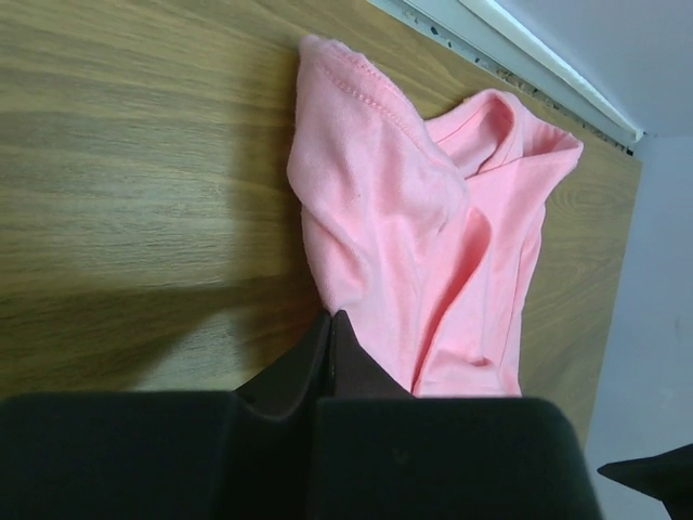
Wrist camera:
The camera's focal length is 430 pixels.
* **camera depth of point (175, 193) (centimetres):** 13.0
* **point (590, 193) or point (585, 324) in front:** point (590, 193)
* **depth separation point (630, 48) to point (615, 147) (centimetres):** 17.2
* **range to point (388, 301) (centimetres):** 18.7
* **real distance point (388, 301) to point (630, 48) (centimetres):** 27.8
* **depth to point (677, 223) (centimetres):** 57.9
* **3D dist point (590, 193) to point (615, 147) (centimetres):** 9.2
* **d(point (585, 324), point (175, 193)) (centimetres):** 52.4
